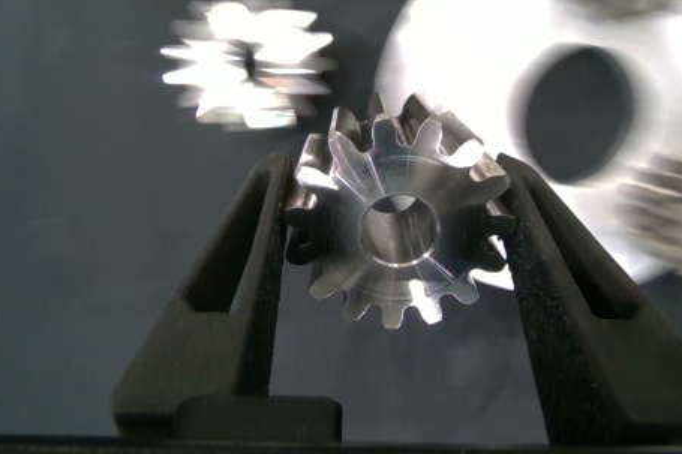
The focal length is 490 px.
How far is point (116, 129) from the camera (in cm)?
17.6
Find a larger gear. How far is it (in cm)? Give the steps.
Location: (396, 213)
Edges: (378, 307), (426, 107)
Apparent size = sqrt((426 - 378)^2 + (307 - 107)^2) = 206 px
Real size: about 4.6 cm
Depth = focal length * real size / apparent size = 490 * 4.6 / 206 = 10.9 cm
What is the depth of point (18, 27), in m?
0.168
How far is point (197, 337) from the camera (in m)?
0.072
